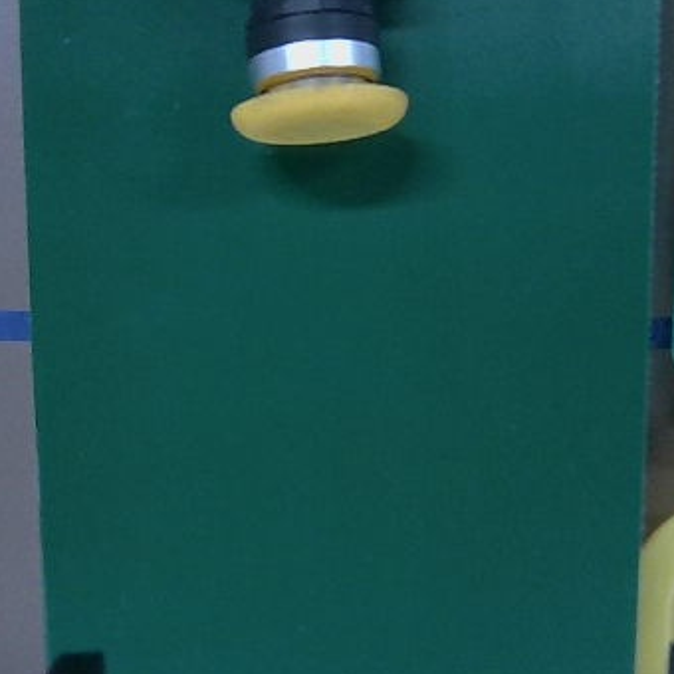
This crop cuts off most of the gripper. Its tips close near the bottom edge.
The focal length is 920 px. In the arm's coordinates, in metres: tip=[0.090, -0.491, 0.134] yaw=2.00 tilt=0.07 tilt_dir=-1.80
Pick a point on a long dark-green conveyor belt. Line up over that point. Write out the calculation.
Long dark-green conveyor belt: at (341, 371)
Spot straight below the gripper: (376, 550)
Offset right in the picture ≈ -0.007 m
Offset up in the picture ≈ 0.044 m
Picture right, in the arm's axes = (cos(yaw), sin(yaw)) = (cos(2.00), sin(2.00)) = (-0.416, 0.909)
Picture up, in the arm's axes = (-sin(yaw), cos(yaw)) = (-0.909, -0.416)
Move = offset right * picture right + offset up * picture up = -0.007 * (-0.416, 0.909) + 0.044 * (-0.909, -0.416) = (-0.037, -0.025) m
New position = tip + move = (0.090, -0.491) + (-0.037, -0.025) = (0.053, -0.516) m
Distance to move = sqrt((-0.037)^2 + (-0.025)^2) = 0.045 m
Lined up to begin with (within 0.02 m)? 0.045 >= 0.02, so no
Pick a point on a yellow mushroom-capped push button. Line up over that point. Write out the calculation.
Yellow mushroom-capped push button: at (306, 110)
Spot straight below the gripper: (376, 550)
Offset right in the picture ≈ -0.014 m
Offset up in the picture ≈ 0.102 m
Picture right, in the arm's axes = (cos(yaw), sin(yaw)) = (cos(2.00), sin(2.00)) = (-0.416, 0.909)
Picture up, in the arm's axes = (-sin(yaw), cos(yaw)) = (-0.909, -0.416)
Move = offset right * picture right + offset up * picture up = -0.014 * (-0.416, 0.909) + 0.102 * (-0.909, -0.416) = (-0.087, -0.055) m
New position = tip + move = (0.090, -0.491) + (-0.087, -0.055) = (0.003, -0.546) m
Distance to move = sqrt((-0.087)^2 + (-0.055)^2) = 0.103 m
Lined up to begin with (within 0.02 m)? 0.103 >= 0.02, so no
